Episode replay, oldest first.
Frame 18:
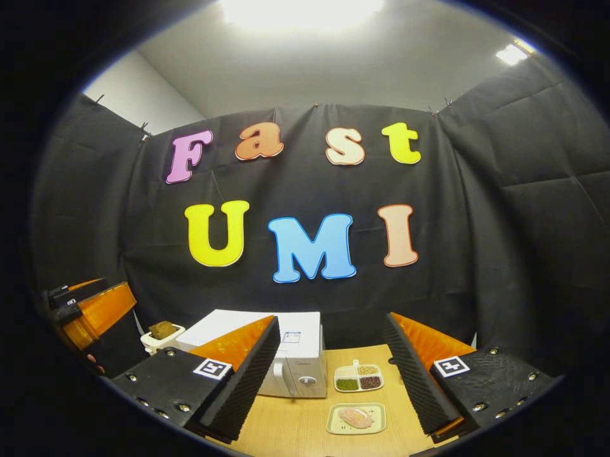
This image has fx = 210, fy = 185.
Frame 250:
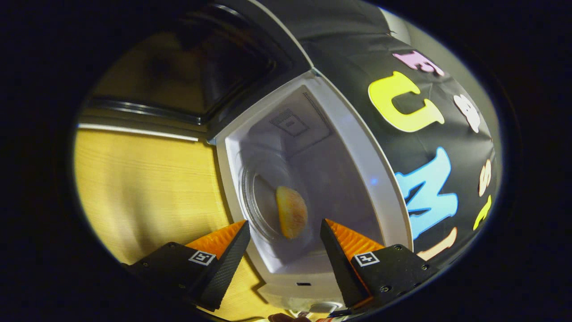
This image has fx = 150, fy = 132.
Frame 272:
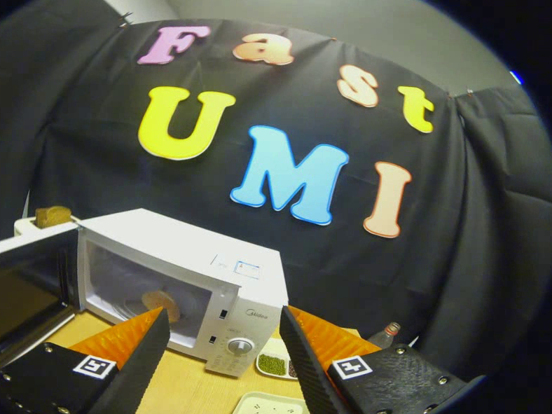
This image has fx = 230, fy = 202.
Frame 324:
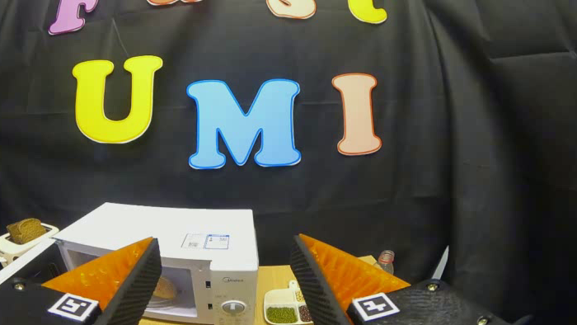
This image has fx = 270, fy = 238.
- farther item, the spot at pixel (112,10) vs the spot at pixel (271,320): The spot at pixel (112,10)
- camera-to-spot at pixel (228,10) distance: 68.5 centimetres
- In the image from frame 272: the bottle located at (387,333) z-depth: 33.8 centimetres
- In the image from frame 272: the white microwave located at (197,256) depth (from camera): 36.8 centimetres
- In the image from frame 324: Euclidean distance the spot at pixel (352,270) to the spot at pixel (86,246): 46.9 centimetres
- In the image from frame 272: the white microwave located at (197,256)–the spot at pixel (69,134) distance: 78.7 centimetres
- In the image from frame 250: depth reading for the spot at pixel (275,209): 25.8 centimetres
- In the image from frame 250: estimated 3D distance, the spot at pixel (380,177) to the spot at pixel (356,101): 47.4 centimetres
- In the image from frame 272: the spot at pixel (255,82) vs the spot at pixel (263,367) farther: The spot at pixel (255,82)
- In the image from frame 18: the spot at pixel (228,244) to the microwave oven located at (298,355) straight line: 57.4 centimetres
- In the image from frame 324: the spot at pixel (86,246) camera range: 35.4 centimetres
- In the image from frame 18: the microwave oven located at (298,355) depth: 37.8 centimetres
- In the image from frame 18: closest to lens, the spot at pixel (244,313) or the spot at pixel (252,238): The spot at pixel (244,313)
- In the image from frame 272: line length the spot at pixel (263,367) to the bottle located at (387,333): 27.5 centimetres
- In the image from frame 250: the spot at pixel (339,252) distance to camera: 8.2 centimetres
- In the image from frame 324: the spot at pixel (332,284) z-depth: 10.5 centimetres
